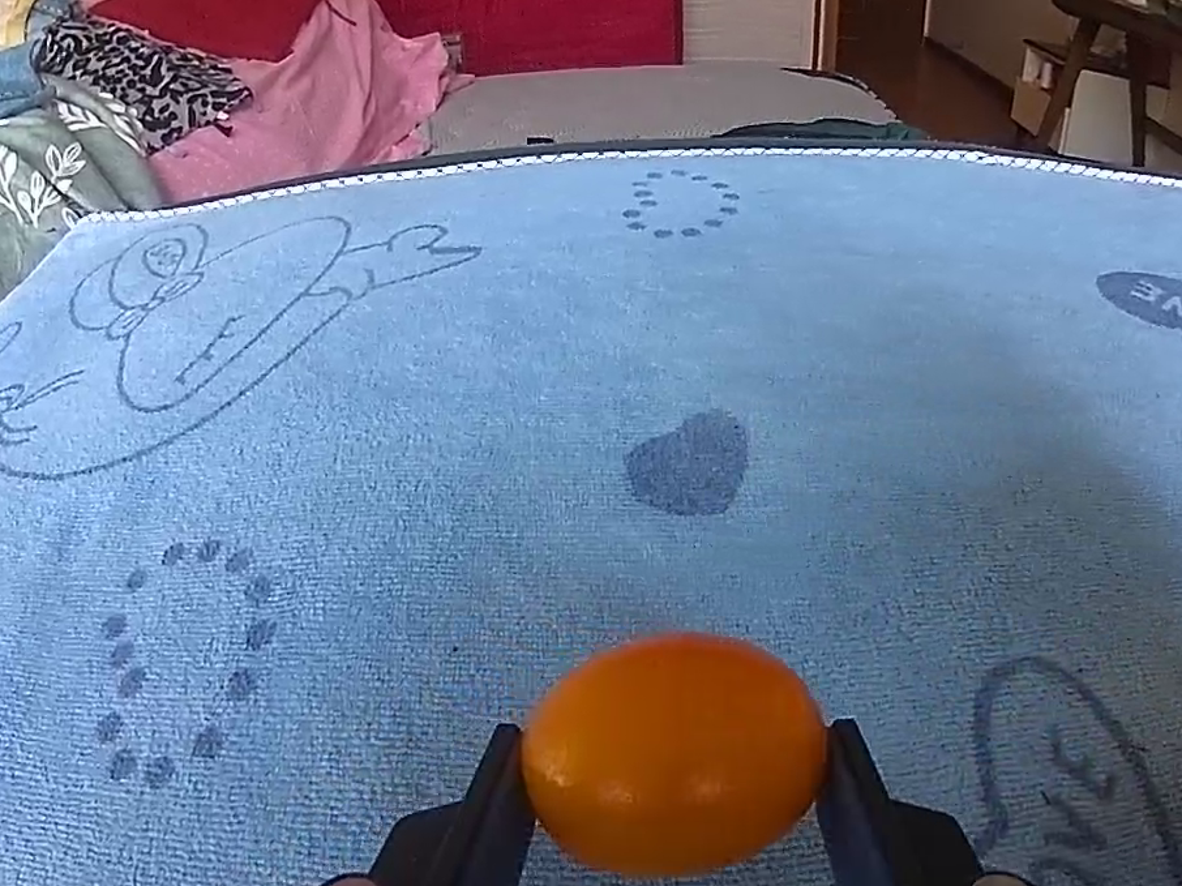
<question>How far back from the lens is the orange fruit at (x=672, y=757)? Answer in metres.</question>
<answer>0.102 m</answer>
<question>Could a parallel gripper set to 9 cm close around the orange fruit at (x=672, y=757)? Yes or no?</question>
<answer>yes</answer>
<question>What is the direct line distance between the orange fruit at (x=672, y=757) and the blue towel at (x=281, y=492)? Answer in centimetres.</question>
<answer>13.8 cm</answer>
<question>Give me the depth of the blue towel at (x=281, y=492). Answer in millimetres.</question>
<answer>188 mm</answer>
